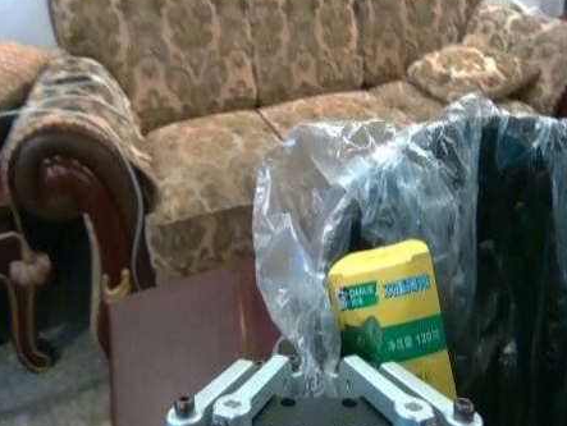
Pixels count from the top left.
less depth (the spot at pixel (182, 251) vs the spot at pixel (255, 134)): The spot at pixel (182, 251)
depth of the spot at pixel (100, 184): 1.16 meters
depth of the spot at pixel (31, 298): 1.25 meters
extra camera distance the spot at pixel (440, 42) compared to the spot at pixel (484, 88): 0.35 meters
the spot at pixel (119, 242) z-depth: 1.23 meters
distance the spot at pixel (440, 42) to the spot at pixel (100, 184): 1.65 meters
